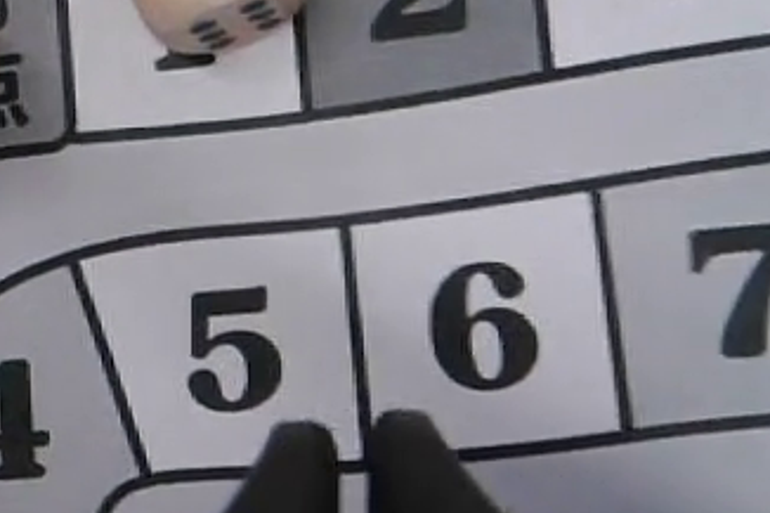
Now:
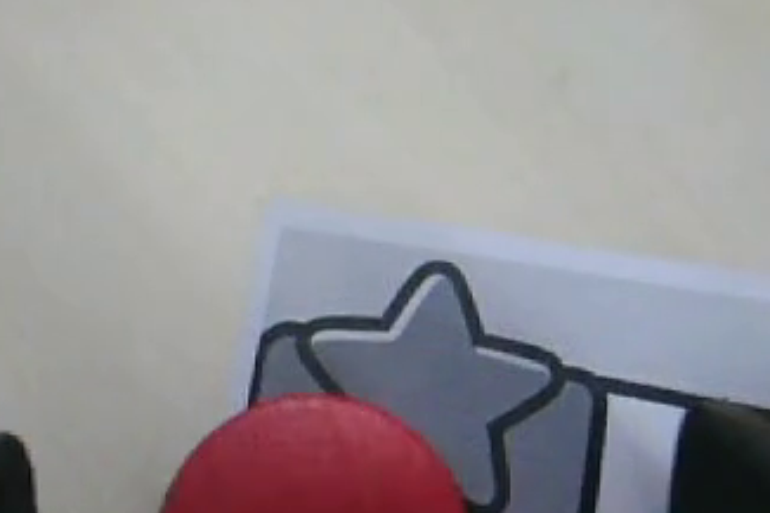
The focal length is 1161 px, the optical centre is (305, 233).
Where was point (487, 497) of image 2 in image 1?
out of view
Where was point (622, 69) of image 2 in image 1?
out of view
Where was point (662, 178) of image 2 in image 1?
out of view
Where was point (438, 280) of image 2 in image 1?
out of view
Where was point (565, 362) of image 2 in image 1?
out of view
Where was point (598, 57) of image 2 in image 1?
out of view
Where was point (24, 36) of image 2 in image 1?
out of view
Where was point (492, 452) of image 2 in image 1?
out of view
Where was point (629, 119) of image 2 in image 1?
out of view
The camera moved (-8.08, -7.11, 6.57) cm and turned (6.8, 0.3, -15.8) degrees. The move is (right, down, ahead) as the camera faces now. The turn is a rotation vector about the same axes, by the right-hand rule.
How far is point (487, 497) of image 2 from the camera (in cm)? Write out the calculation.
In image 1: out of view, so can't triangulate
Estimated depth ≈ 17.5 cm
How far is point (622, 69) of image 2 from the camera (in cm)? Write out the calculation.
In image 1: out of view, so can't triangulate
Estimated depth ≈ 18.8 cm
